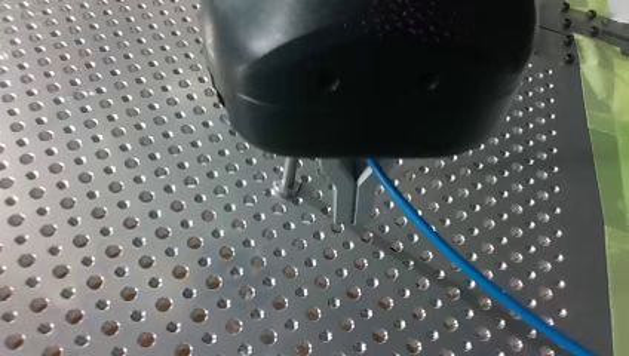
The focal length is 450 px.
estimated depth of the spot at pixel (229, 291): 0.26 m
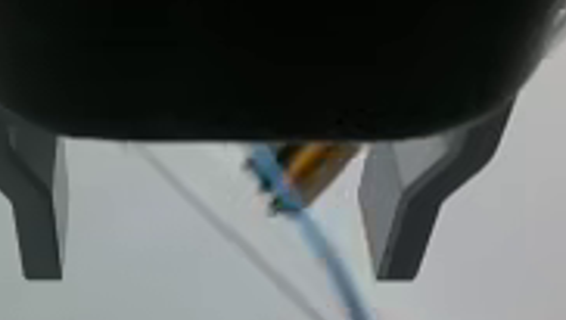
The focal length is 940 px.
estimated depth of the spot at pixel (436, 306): 1.33 m
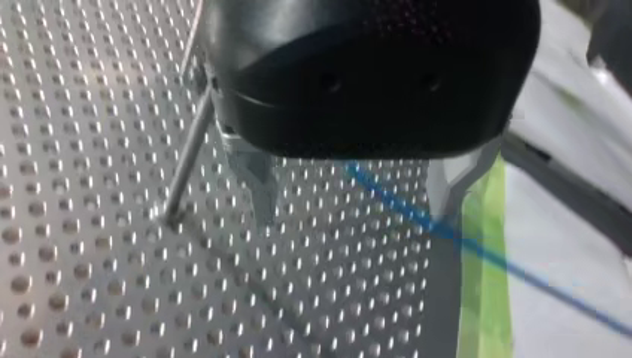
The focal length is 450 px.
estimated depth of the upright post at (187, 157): 0.25 m
